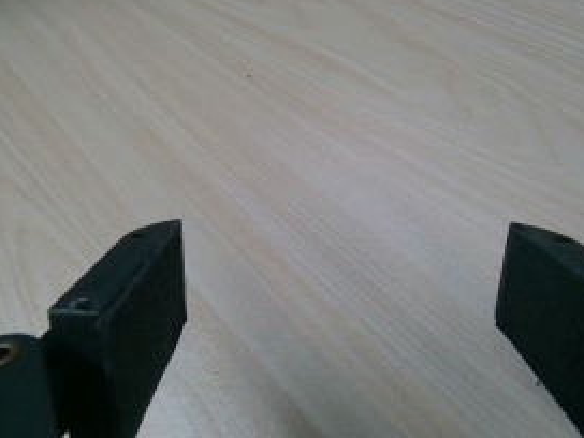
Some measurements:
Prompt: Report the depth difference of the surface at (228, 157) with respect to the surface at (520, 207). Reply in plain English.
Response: About 35 mm further away.

